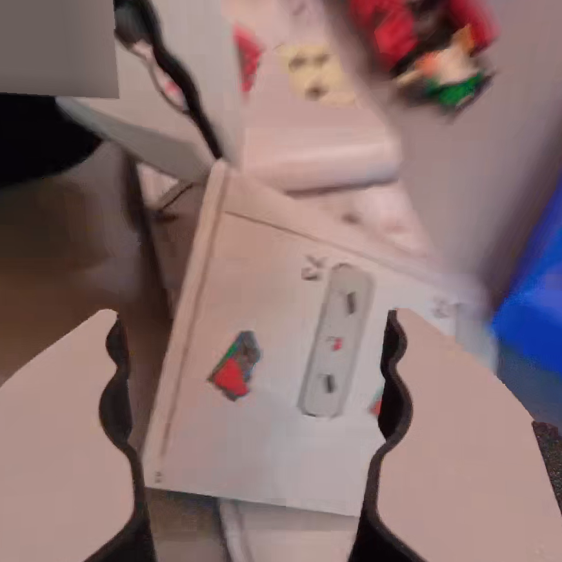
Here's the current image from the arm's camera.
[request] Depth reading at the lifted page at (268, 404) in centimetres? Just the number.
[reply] 17.2
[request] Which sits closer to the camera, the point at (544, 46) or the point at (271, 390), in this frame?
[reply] point at (271, 390)
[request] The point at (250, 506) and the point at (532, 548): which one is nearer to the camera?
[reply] point at (532, 548)
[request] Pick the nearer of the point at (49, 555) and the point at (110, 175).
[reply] point at (49, 555)
